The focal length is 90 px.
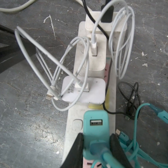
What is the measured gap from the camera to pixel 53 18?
9.66 inches

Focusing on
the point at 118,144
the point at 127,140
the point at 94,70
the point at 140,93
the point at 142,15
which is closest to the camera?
the point at 118,144

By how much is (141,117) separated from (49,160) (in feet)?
0.59

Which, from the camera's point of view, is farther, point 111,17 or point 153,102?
point 153,102

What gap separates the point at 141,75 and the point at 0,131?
11.50 inches

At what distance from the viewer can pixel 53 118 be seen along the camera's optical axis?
0.19m

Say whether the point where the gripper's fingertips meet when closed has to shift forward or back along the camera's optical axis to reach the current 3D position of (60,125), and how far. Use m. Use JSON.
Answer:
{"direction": "forward", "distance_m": 0.091}

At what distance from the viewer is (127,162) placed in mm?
59

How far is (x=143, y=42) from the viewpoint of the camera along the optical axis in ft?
0.65

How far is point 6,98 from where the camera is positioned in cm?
21.4

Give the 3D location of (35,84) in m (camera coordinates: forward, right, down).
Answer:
(0.212, -0.097, 0.000)

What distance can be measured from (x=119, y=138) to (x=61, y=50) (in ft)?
0.67

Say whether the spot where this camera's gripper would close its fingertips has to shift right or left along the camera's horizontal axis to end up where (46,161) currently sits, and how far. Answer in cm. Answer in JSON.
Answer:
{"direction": "left", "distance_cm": 7.6}

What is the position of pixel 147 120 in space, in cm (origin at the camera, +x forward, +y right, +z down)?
(16.2, 12.0, 6.5)

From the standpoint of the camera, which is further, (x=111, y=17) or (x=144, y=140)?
(x=144, y=140)

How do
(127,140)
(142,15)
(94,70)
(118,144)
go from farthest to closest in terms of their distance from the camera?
(142,15) → (127,140) → (94,70) → (118,144)

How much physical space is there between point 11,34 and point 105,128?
0.14 metres

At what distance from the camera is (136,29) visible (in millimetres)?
207

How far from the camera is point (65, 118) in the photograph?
18.6 cm

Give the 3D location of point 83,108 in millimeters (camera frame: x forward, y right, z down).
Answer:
(154, 1, 37)

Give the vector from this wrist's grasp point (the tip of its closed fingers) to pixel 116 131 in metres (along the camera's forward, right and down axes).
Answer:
(0.072, 0.046, 0.032)

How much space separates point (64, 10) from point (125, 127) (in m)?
0.29

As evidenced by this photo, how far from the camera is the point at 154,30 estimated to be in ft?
0.66

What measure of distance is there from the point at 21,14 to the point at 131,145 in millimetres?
366

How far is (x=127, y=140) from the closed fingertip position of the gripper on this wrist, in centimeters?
9.5

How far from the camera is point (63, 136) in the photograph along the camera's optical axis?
0.18 m
